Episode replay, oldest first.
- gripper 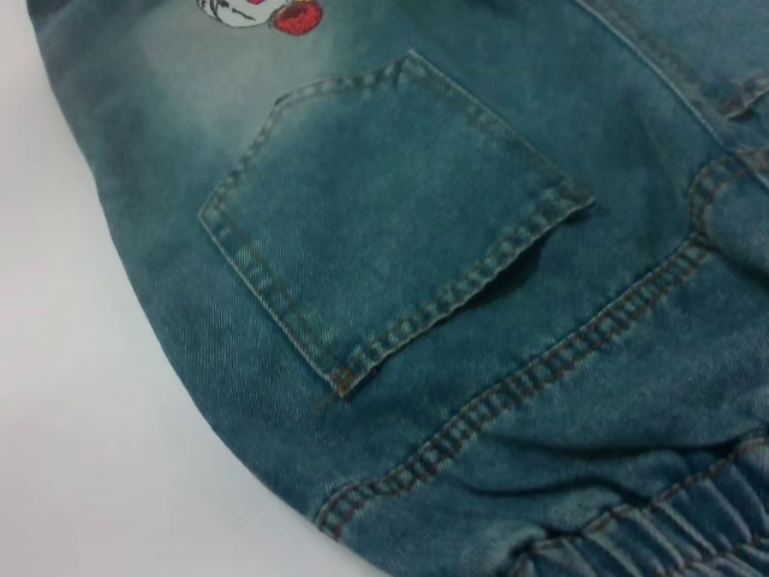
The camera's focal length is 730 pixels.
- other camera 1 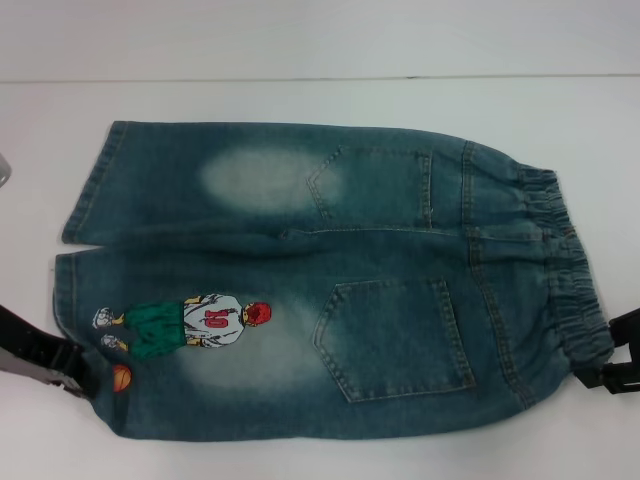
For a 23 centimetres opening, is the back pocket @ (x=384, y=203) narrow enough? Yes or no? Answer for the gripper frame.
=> Yes
